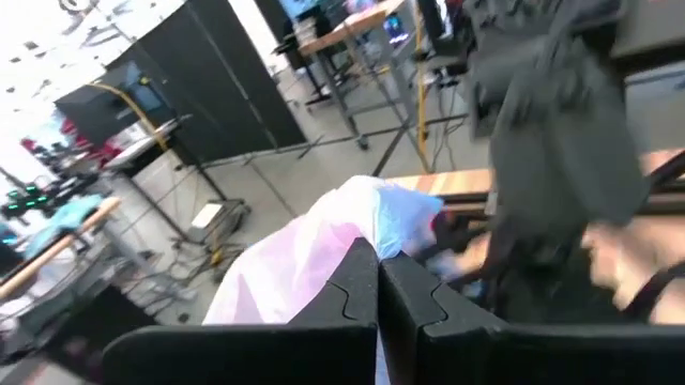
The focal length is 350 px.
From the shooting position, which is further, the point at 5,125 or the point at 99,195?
the point at 5,125

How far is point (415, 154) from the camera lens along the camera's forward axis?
273.0 centimetres

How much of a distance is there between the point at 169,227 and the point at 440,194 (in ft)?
9.525

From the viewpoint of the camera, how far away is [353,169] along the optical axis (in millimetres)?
2989

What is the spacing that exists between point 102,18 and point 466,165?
3745 millimetres

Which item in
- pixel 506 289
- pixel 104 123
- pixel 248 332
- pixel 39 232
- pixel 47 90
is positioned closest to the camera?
pixel 248 332

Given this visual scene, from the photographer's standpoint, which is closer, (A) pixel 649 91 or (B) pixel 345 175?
(A) pixel 649 91

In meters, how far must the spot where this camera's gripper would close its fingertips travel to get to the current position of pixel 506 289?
0.158

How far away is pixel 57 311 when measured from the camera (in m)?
2.089

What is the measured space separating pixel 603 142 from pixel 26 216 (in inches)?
121.28

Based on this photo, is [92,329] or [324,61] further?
[324,61]

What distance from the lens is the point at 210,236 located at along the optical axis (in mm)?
3042

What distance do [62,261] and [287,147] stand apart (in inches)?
82.85

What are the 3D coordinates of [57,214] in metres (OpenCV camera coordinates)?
(-1.791, 0.114, 2.126)

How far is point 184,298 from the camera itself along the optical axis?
8.445 feet

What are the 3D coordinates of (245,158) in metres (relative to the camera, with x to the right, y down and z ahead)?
(-1.247, -0.467, 4.324)

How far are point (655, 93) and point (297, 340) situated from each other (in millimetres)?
2775

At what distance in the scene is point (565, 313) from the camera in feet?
0.636

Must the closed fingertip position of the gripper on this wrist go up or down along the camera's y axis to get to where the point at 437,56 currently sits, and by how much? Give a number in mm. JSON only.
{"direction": "up", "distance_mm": 422}

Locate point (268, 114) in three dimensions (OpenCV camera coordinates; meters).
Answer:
(-0.774, -0.812, 3.460)

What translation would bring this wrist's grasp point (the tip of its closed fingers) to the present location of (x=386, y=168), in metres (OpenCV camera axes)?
(0.319, -0.240, 2.651)

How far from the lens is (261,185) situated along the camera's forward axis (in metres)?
3.590

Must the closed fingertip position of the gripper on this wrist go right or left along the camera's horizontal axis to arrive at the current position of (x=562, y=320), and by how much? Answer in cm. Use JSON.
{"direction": "right", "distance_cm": 11.1}

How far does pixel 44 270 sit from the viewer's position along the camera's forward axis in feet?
7.370

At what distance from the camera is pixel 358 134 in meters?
3.231

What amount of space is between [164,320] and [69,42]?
300.1cm

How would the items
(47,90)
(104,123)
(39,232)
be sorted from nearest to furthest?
1. (39,232)
2. (104,123)
3. (47,90)
